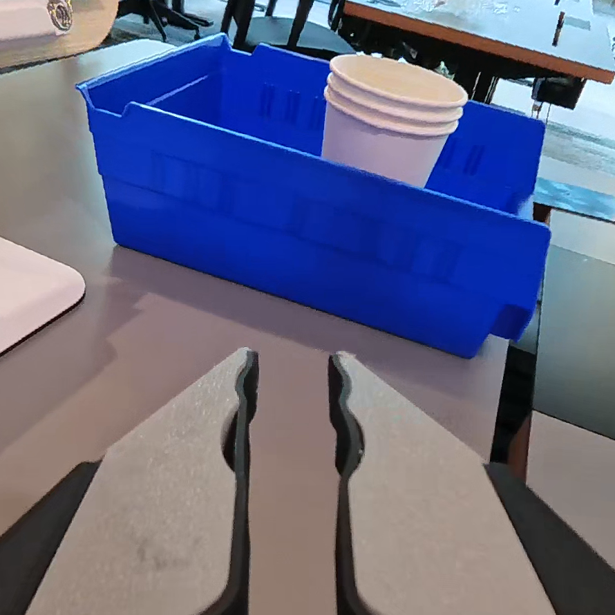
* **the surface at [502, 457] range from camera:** 12.7 inches.
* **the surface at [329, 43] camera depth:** 91.9 inches.
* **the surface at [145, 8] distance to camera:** 157.4 inches.
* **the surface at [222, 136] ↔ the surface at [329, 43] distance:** 86.0 inches.
